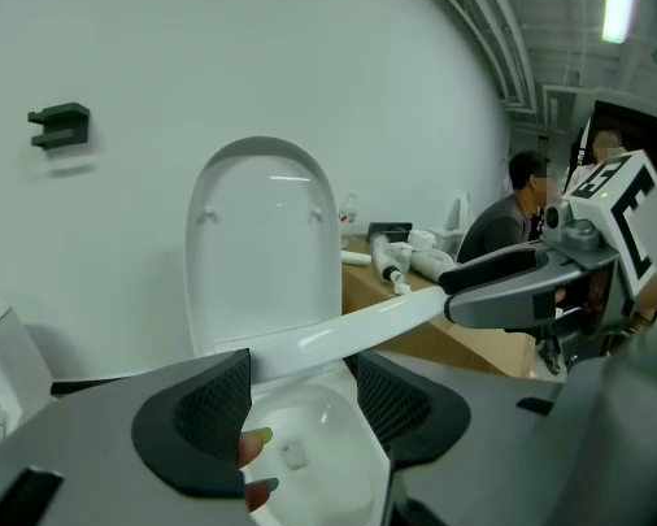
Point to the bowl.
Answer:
(309,477)

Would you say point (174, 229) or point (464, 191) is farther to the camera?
point (464, 191)

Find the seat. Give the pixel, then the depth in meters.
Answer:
(333,333), 0.106 meters

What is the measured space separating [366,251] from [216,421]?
2.516 feet

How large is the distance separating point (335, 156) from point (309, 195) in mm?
383

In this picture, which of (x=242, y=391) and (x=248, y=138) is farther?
(x=248, y=138)

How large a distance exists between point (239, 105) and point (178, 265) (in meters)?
0.559

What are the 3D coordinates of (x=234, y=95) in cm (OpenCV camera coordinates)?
(-27.8, -51.8, 44.1)

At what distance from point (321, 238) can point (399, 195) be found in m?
0.748

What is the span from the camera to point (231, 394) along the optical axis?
0.068 meters

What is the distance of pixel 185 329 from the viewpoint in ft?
2.043

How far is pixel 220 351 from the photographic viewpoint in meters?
0.412

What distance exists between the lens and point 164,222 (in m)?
0.470

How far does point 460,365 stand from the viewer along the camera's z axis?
32.6 centimetres

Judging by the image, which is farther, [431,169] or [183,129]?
[431,169]

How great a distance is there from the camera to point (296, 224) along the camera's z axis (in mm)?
469

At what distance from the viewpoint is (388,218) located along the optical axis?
1.060 meters

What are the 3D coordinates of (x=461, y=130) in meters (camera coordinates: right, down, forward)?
(1.098, -1.041, 1.245)

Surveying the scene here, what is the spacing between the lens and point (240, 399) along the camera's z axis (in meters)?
0.075
